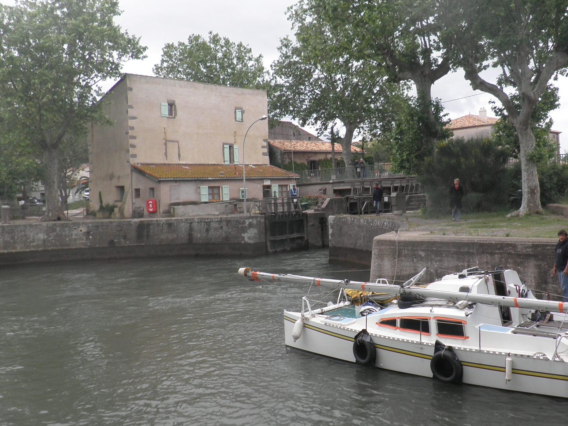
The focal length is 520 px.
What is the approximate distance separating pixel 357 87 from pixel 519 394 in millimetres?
45219

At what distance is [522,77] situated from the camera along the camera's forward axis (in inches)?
795

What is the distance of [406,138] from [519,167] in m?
6.26

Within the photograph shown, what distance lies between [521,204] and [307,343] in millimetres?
13993

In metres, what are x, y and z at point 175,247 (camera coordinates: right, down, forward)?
(-7.03, 2.23, 35.36)

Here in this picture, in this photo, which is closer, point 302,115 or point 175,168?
point 175,168

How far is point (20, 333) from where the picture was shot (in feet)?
56.8

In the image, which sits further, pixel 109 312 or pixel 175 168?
pixel 175 168

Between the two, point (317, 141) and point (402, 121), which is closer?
point (402, 121)

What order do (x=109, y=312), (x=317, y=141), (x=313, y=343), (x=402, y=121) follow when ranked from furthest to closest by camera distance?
(x=317, y=141) → (x=402, y=121) → (x=109, y=312) → (x=313, y=343)

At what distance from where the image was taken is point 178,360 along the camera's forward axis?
13.5 m

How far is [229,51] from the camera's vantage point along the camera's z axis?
5949cm

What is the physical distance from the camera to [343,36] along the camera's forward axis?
27.8 metres

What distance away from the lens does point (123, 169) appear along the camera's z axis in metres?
41.5

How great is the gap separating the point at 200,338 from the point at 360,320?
5111 mm

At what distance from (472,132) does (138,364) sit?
171 feet

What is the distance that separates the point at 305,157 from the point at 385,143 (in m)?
15.6

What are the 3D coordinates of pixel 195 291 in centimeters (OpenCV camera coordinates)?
(-365, 328, 2258)

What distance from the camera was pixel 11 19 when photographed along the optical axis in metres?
35.8

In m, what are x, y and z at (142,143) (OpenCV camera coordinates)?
(-10.76, -5.35, 41.52)

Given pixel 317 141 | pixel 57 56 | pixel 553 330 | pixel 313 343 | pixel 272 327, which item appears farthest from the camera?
pixel 317 141

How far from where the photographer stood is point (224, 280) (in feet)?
81.7

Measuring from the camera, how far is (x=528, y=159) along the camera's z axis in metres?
21.1
